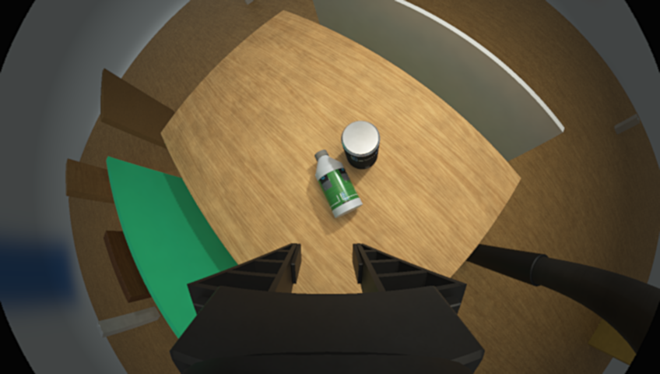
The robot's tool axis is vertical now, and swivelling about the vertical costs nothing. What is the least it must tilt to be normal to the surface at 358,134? 0°
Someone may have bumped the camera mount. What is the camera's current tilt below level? 77°
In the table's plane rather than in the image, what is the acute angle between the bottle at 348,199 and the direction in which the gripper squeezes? 64°
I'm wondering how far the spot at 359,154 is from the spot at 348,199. 4 inches
